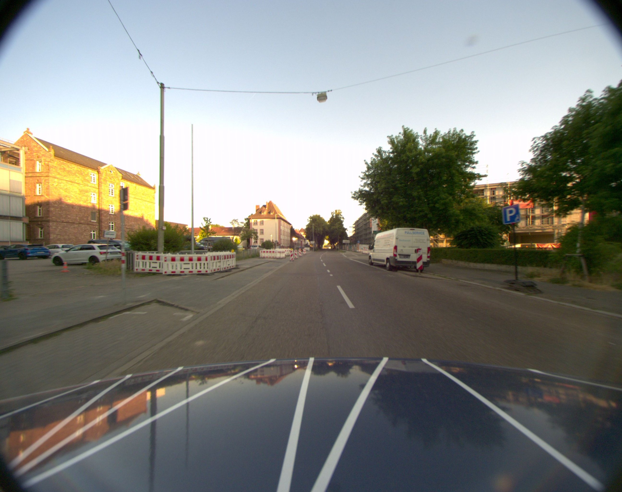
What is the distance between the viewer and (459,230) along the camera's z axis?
17.5 m

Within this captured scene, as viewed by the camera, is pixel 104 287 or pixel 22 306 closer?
pixel 22 306

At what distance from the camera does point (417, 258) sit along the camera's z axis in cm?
1049

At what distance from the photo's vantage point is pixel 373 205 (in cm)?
1792

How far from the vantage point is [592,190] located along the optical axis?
7139mm

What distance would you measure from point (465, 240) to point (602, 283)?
14.0 m

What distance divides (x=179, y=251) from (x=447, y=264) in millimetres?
20324

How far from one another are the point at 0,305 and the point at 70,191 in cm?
5158

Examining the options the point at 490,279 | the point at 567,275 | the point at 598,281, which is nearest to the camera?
the point at 598,281

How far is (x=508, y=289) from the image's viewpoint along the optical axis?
7.46 meters

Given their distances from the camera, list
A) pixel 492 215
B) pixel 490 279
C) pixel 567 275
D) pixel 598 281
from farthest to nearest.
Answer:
pixel 492 215 → pixel 490 279 → pixel 567 275 → pixel 598 281

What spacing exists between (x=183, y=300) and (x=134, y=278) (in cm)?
605

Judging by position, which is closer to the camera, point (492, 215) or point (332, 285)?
point (332, 285)

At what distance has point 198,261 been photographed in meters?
11.3

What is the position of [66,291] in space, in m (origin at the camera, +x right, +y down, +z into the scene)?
(-8.85, 1.53, 7.87)

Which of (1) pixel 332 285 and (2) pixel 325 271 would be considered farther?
(2) pixel 325 271

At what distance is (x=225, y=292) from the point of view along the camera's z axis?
823 cm

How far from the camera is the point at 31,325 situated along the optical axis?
4.58 metres

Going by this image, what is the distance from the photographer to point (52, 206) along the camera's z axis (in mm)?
37856

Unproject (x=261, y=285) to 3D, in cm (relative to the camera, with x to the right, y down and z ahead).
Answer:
(-223, 163, 967)

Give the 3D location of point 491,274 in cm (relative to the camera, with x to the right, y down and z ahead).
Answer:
(948, 139, 1152)

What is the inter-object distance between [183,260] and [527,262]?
17.2m

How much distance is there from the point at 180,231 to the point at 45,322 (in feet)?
46.5
